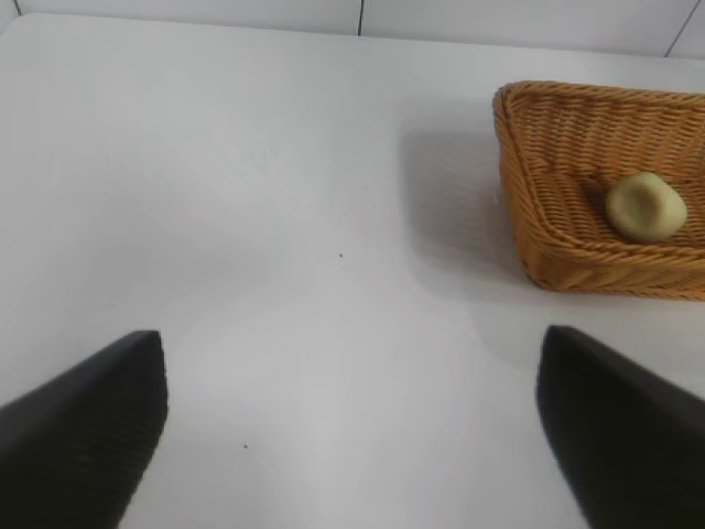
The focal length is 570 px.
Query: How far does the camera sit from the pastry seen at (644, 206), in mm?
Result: Somewhere near 475 millimeters.
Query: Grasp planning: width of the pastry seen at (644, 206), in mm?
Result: Something like 63 millimeters.
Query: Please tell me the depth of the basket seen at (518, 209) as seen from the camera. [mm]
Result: The camera is 428 millimeters from the basket seen at (518, 209).
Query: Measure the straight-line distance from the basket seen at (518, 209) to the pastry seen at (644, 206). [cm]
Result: About 12.6 centimeters.
